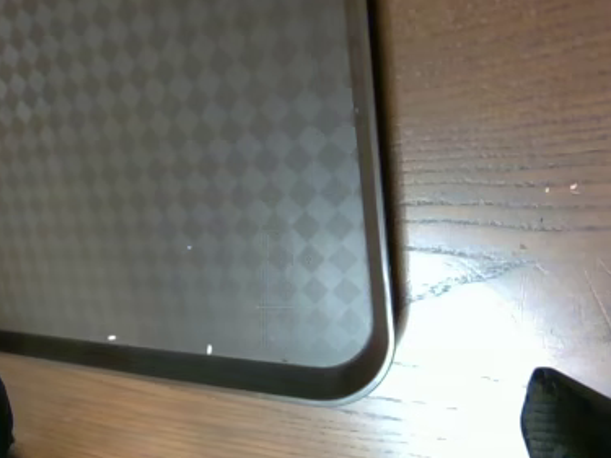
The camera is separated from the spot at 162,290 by 12.8 inches.
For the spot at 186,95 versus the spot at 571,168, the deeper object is the spot at 186,95.
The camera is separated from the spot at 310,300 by 11.4 inches.
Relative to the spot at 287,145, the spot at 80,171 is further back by 2.1 inches.
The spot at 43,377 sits 15.7 inches from the camera.
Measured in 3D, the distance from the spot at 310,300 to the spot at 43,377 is 9.8 inches.
